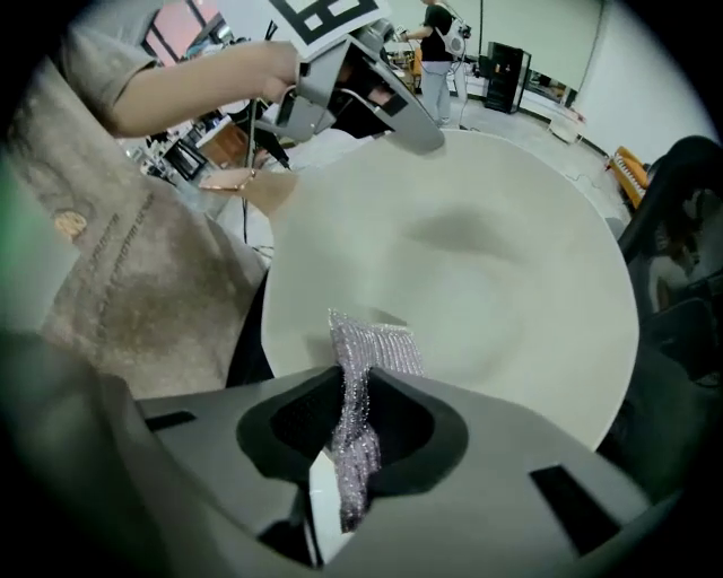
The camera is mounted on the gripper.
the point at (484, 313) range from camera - 162 millimeters
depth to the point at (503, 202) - 149 millimeters
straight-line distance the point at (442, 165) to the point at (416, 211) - 62 millimeters
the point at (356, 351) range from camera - 102 millimeters
